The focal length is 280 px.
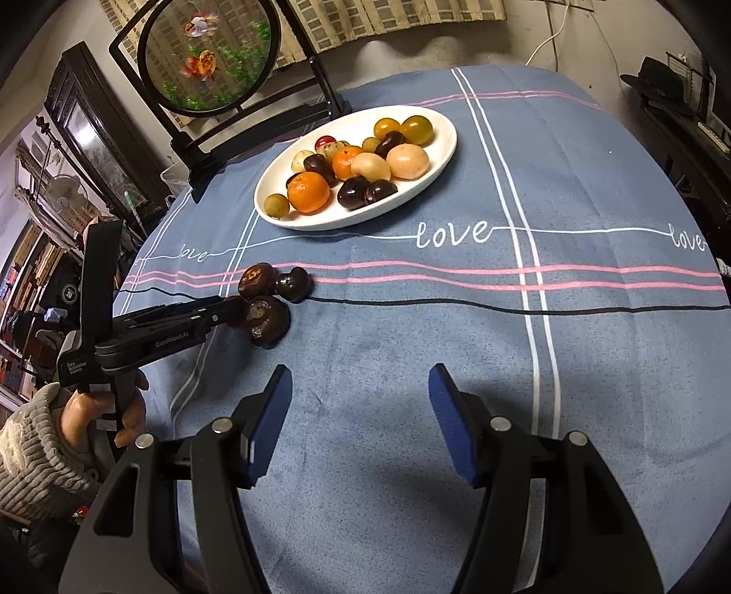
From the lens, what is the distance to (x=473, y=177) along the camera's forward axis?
0.24 meters

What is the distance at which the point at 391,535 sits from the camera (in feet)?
0.40

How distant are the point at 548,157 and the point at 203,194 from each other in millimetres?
604

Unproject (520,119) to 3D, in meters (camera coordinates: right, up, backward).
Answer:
(0.201, 0.227, -0.259)

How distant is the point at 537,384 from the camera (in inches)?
5.42

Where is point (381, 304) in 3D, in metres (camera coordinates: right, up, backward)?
(0.015, -0.004, -0.214)

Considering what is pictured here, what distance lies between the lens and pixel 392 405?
0.17 metres

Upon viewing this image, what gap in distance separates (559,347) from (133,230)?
2.21 metres

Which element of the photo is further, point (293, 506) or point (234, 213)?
point (234, 213)

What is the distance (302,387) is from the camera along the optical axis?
0.20 m

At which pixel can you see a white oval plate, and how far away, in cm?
[446,151], 25.0 cm

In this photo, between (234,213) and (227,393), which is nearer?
(227,393)

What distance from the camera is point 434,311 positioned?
0.19m

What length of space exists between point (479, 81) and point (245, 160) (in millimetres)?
482

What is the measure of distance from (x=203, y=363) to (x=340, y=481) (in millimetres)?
193

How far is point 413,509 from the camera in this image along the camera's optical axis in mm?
129

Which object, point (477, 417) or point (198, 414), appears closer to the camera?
point (477, 417)

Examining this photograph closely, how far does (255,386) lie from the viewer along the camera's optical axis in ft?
0.72
